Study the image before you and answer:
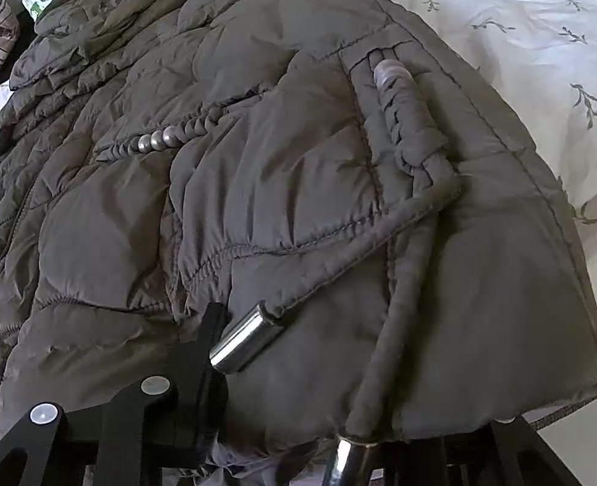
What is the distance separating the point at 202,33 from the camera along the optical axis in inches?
9.76

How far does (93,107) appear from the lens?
0.903 feet

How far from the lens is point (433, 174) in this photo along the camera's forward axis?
8.5 centimetres

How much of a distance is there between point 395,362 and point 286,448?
3.3 cm

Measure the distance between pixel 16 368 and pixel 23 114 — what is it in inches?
14.54

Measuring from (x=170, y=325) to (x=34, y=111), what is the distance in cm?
39.9

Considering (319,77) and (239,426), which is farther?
(319,77)

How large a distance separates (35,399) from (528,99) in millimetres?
236

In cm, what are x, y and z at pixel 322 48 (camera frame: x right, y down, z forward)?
(1.2, -8.9, 15.5)

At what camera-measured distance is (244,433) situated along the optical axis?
0.078m

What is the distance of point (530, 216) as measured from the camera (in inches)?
2.93

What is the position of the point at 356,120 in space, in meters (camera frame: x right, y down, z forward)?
(0.019, -0.039, 0.114)

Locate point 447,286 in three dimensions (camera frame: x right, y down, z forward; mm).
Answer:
(31, 9, 74)

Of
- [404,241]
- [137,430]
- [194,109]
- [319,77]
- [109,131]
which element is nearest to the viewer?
[137,430]

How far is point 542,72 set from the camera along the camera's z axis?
13.3cm

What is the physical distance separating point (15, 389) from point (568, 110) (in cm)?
26.2

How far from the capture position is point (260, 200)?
0.108 metres

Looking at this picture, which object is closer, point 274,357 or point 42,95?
point 274,357

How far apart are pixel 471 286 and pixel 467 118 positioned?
52 mm

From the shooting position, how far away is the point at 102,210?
159mm

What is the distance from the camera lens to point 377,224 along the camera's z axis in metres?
0.083

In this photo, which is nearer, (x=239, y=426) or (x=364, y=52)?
(x=239, y=426)

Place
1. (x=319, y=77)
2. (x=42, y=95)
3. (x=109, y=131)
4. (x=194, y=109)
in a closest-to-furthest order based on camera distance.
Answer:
(x=319, y=77) < (x=194, y=109) < (x=109, y=131) < (x=42, y=95)
